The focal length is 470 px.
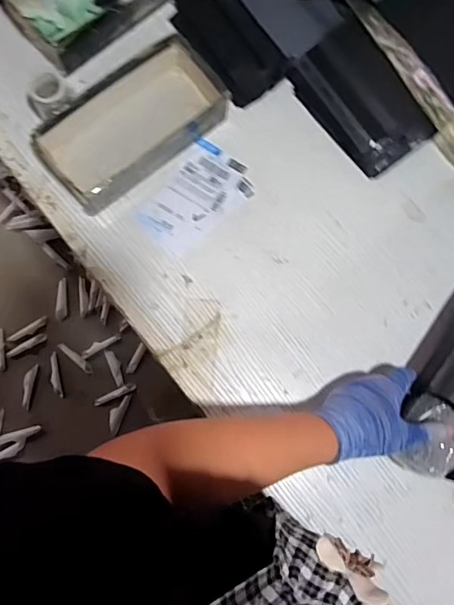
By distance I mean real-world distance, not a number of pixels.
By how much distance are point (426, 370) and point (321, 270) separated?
0.548 feet

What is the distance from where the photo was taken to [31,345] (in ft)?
4.327

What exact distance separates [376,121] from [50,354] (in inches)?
41.89

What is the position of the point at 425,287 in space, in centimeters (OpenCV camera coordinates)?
(24.6, -1.4, 59.3)

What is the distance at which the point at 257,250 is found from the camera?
0.583 m

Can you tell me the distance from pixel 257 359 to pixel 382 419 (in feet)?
0.510

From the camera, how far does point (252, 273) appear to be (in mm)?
577

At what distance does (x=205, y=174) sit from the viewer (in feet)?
1.944

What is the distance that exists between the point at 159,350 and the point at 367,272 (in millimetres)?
272

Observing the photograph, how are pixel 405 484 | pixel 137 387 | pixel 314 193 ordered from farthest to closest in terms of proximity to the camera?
pixel 137 387 → pixel 314 193 → pixel 405 484

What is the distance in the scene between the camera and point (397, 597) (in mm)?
528

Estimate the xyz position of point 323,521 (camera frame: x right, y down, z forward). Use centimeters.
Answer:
(11.1, 25.5, 53.1)

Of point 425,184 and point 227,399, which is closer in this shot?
point 227,399

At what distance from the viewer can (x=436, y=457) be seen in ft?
1.602

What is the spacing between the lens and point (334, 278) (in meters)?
0.586

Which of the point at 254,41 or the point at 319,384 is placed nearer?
the point at 319,384

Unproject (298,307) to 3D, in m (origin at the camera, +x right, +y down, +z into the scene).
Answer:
(0.086, 0.010, 0.575)

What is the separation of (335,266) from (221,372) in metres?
0.193

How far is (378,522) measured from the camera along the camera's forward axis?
53.5cm

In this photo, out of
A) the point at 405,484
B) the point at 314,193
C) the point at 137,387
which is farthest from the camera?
the point at 137,387

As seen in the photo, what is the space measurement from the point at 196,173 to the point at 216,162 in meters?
0.029

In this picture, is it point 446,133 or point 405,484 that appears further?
point 446,133

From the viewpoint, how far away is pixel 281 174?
0.598 m
